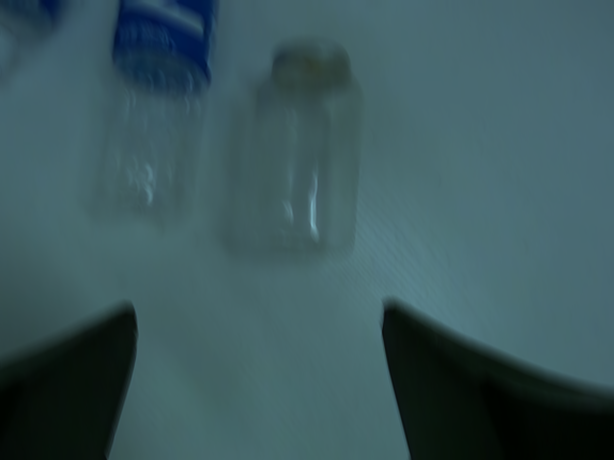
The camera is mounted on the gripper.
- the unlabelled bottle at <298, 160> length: 5.4 in
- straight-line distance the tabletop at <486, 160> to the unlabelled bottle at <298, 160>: 5.8 in
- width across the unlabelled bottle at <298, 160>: 3.8 in
